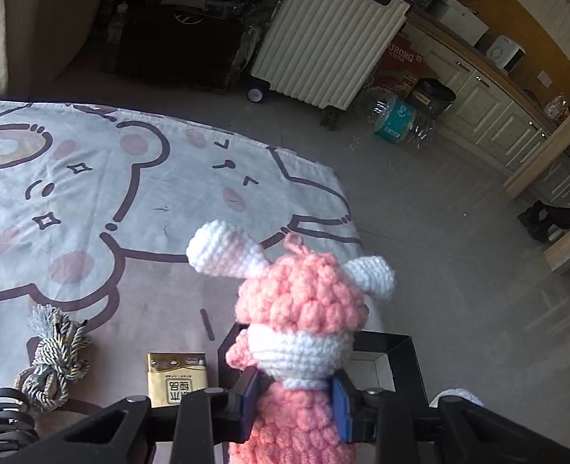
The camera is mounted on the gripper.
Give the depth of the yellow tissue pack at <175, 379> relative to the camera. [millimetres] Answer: 275 mm.
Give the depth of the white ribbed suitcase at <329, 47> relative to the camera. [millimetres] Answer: 1003 mm.
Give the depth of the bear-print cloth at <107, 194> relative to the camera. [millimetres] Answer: 411 mm.
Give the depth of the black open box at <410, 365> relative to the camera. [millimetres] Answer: 350 mm.
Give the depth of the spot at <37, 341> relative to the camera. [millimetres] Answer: 262 mm.
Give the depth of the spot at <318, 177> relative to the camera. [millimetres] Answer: 617 mm.
